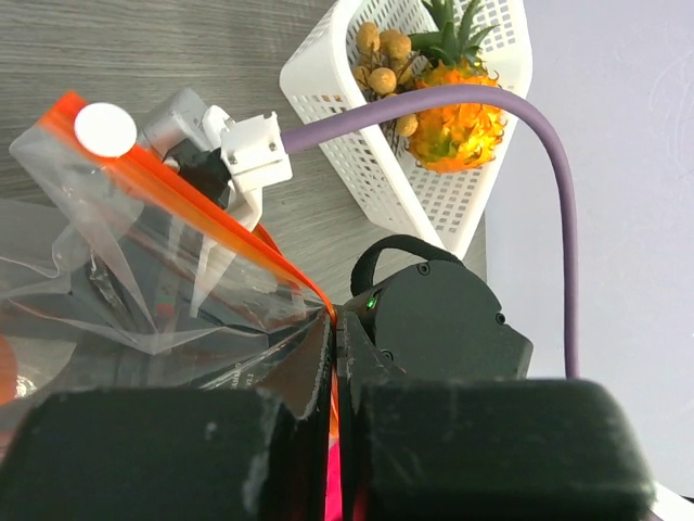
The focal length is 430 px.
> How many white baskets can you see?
There is one white basket.
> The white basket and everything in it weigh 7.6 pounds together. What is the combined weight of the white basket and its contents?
Together they weigh 7.6 pounds.
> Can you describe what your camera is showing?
Your dark gripper is holding the orange-edged opening of a clear plastic bag, with a purple tube, a black device and a white basket of fruit on a grey wood-look surface nearby.
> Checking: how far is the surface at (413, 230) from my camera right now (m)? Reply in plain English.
The photo places the surface at (413, 230) at a depth of 0.395 m.
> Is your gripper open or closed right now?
Your gripper is closed, pinching the edge of the clear bag.
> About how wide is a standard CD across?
About 12 centimetres
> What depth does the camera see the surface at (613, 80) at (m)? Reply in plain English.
The surface at (613, 80) has a depth from the camera of 0.622 m.
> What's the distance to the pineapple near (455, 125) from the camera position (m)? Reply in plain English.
The pineapple near (455, 125) has a depth from the camera of 0.410 m.
